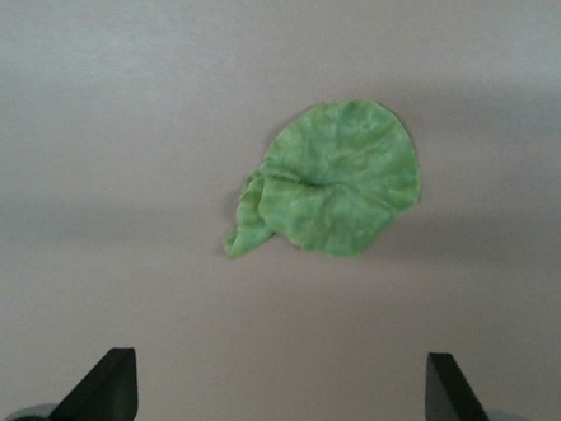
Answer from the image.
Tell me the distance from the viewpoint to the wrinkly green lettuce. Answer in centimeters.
In this image, the depth of the wrinkly green lettuce is roughly 34.3 cm.
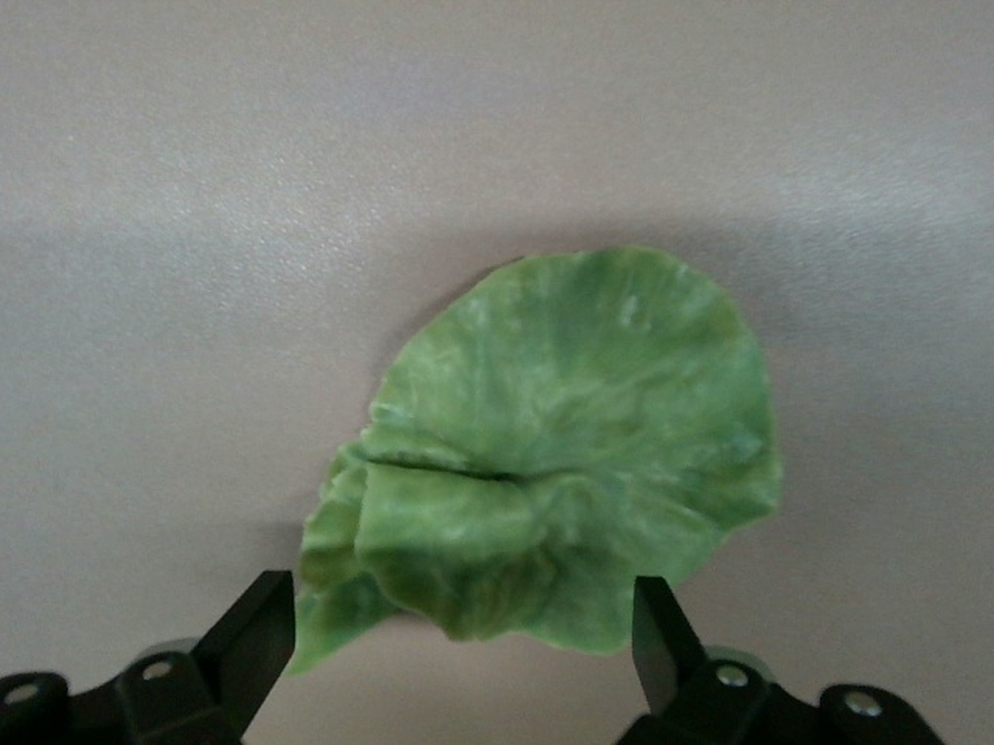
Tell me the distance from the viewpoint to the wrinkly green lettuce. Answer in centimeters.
In this image, the depth of the wrinkly green lettuce is roughly 15.7 cm.
